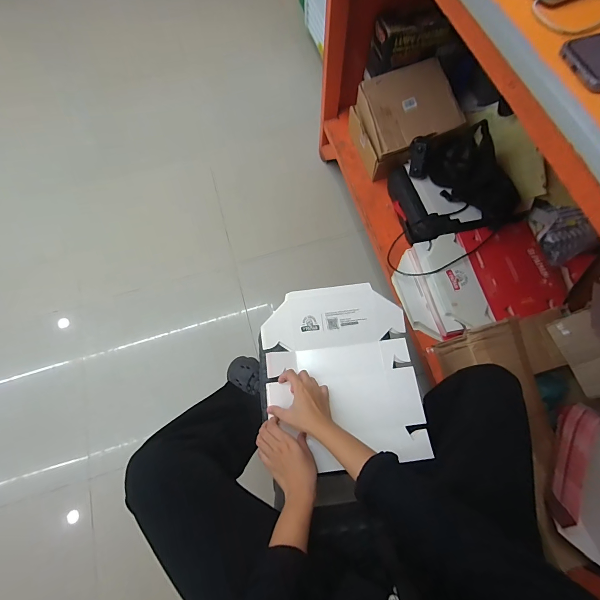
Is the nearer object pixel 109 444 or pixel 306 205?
pixel 109 444

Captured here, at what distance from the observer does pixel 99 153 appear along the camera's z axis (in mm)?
2111

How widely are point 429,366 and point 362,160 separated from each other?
74.5 centimetres

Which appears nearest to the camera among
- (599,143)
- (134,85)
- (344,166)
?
(599,143)

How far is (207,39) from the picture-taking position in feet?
7.153

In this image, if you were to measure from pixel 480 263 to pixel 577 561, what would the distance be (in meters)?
0.687

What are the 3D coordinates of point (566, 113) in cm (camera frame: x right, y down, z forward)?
(29.3, -20.5, 35.5)

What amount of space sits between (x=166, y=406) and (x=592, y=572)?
116.6 cm

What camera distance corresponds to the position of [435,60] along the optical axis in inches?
41.41

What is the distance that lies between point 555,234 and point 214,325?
3.763ft

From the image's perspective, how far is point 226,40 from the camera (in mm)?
2141

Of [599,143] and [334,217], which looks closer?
[599,143]

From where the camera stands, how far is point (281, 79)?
180.8 centimetres

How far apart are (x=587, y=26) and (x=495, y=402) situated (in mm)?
556

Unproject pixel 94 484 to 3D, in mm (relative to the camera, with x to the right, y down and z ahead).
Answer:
(-669, 600, 1051)

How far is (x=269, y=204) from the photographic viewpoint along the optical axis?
140.3 centimetres

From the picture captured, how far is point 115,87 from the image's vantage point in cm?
206.8

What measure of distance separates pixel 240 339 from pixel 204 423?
0.616 meters

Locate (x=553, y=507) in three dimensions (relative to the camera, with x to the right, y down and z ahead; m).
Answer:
(0.490, 0.399, 0.623)

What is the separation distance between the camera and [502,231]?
0.978 m

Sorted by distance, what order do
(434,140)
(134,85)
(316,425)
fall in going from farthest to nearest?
(134,85), (434,140), (316,425)

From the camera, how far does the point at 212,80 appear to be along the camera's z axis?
6.542 feet
